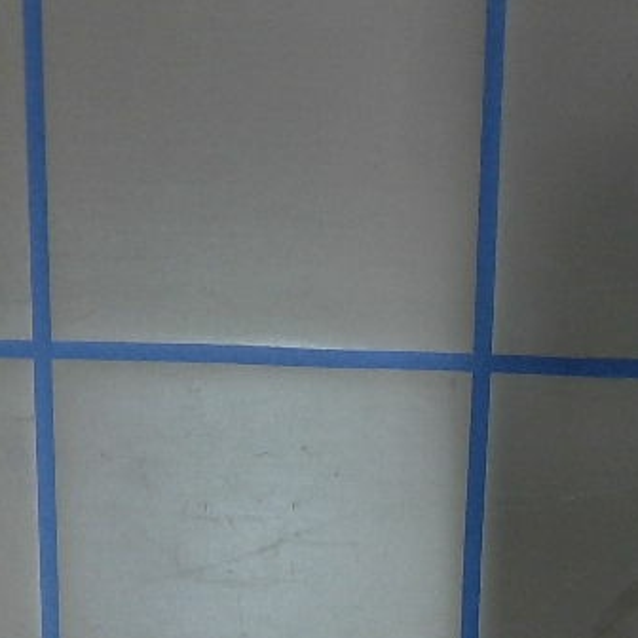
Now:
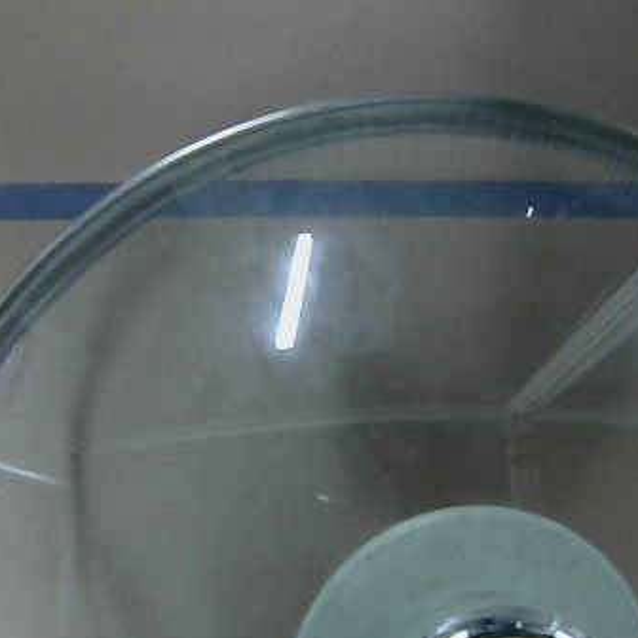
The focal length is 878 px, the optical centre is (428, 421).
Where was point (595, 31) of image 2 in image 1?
out of view
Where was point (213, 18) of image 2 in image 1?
out of view
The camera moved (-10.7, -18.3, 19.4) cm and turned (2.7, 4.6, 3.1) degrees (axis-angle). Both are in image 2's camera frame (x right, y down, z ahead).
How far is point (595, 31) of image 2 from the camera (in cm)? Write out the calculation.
Match in image 1: out of view, so can't triangulate
Depth by eye ≈ 24.9 cm
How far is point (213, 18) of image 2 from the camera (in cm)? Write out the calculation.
Match in image 1: out of view, so can't triangulate
Depth by eye ≈ 24.1 cm
